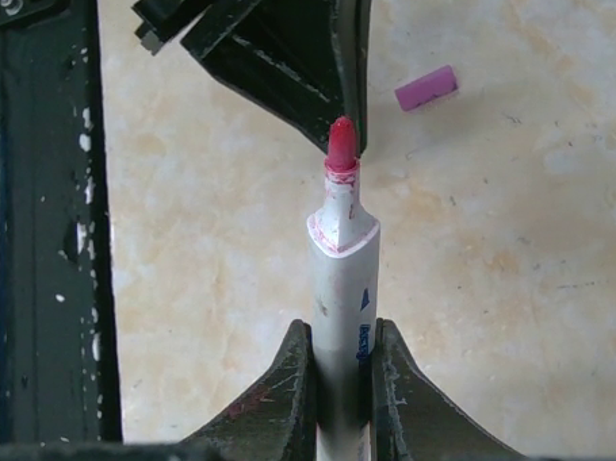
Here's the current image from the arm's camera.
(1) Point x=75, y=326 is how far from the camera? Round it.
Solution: 33 centimetres from the camera.
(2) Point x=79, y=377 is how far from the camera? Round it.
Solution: 33 centimetres from the camera.
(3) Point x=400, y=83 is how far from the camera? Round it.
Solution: 30 centimetres from the camera.
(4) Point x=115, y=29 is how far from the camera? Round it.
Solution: 39 centimetres from the camera.
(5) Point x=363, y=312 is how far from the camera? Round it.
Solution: 11 centimetres from the camera.
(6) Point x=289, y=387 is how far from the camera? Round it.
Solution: 10 centimetres from the camera.
